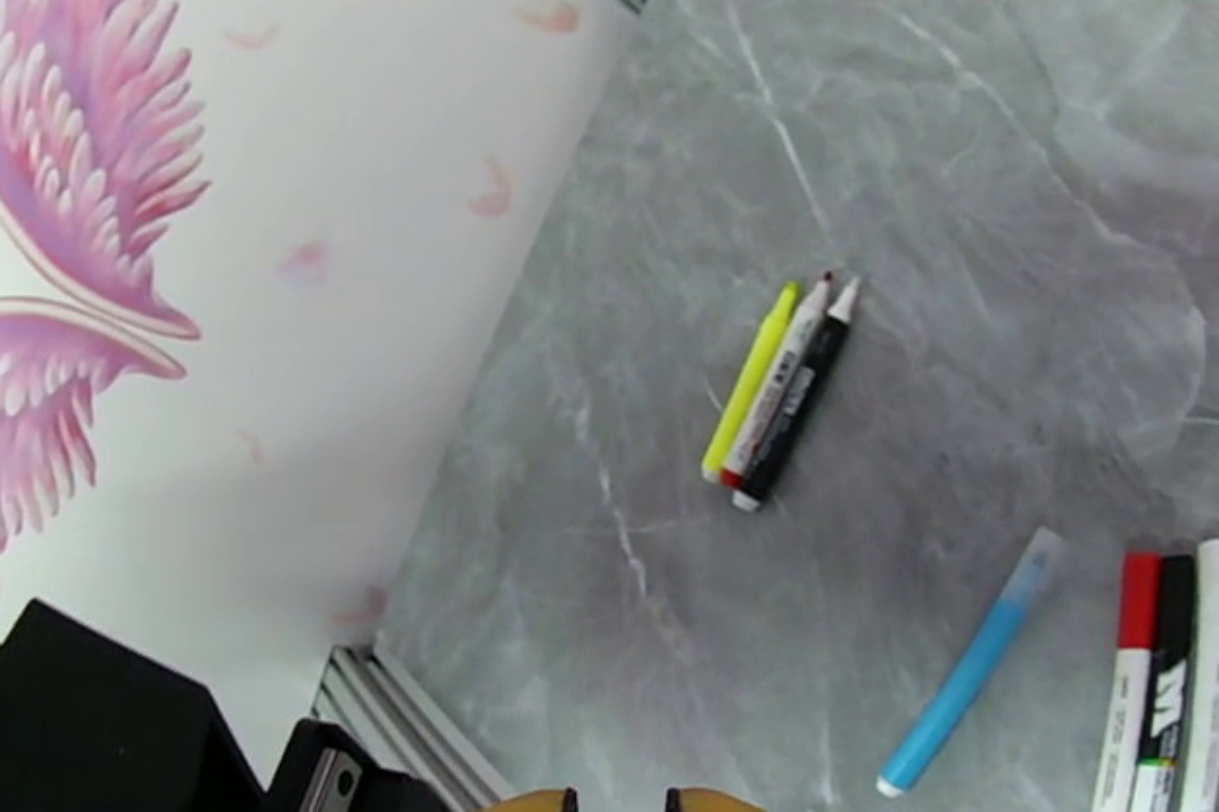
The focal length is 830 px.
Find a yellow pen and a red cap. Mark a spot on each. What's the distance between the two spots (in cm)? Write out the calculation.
Yellow pen: pixel (777, 323), depth ≈ 45.8 cm
Red cap: pixel (1138, 607), depth ≈ 26.1 cm
Gap in the image plane ≈ 16.8 cm
Depth gap = 45.8 − 26.1 = 19.7 cm
Straight-line distance = √(gap in the image plane² + depth gap²) = √(16.8² + 19.7²) = 25.9 cm
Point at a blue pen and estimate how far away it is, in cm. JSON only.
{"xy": [1035, 566], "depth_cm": 30.6}
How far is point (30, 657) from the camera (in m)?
0.075
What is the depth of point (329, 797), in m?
0.150
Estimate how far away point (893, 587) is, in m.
0.363
